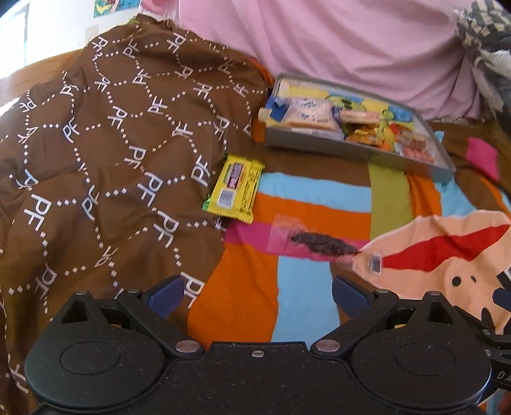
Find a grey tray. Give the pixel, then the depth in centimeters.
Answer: [322, 147], 34.2 centimeters
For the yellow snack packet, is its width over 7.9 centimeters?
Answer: No.
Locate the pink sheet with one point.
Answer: [319, 41]
